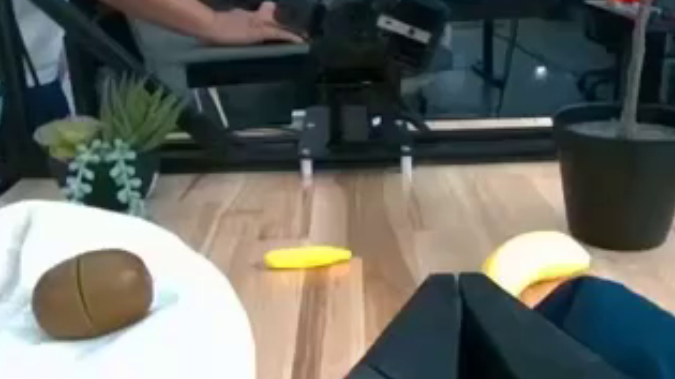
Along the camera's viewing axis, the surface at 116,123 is 633 mm out.
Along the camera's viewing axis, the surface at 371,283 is 498 mm out.
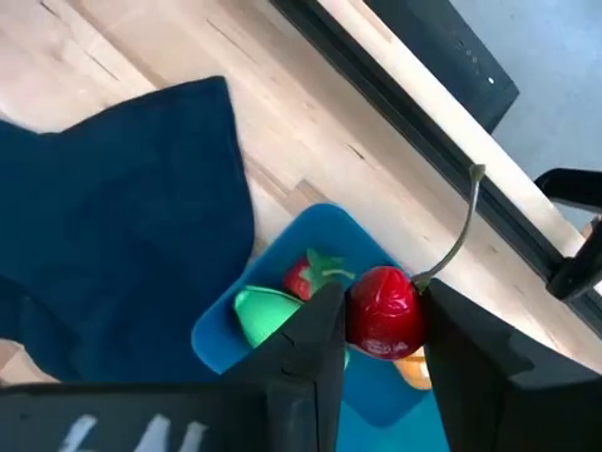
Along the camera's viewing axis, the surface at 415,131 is 276 mm out.
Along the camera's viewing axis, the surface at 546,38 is 1021 mm out.
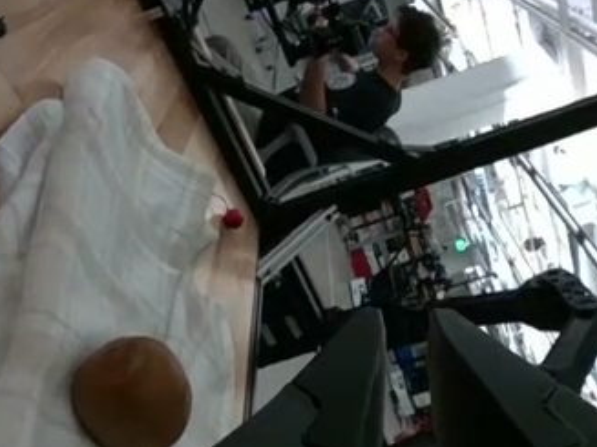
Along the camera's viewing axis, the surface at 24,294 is 285 mm out.
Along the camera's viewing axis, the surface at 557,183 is 4503 mm out.
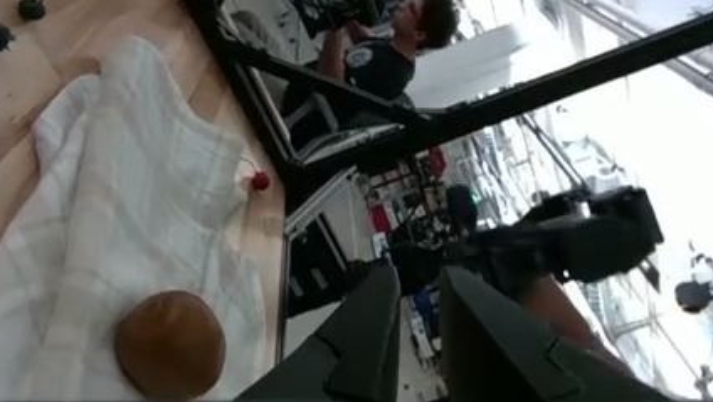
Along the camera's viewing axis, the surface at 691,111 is 3199 mm out.
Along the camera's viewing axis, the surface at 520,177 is 4528 mm out.
